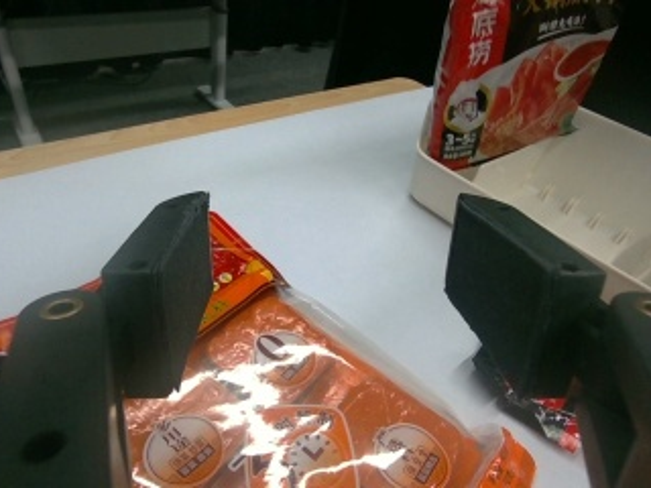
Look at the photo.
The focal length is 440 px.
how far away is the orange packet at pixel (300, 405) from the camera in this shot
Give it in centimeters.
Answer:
21.8 centimeters.
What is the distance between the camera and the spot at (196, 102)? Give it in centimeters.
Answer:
190.0 centimeters.
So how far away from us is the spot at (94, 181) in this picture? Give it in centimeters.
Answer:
35.2 centimeters.
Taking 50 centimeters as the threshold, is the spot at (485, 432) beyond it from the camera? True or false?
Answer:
False.
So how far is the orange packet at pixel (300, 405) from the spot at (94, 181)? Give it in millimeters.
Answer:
258 millimeters.
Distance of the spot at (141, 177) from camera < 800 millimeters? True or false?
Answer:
True.
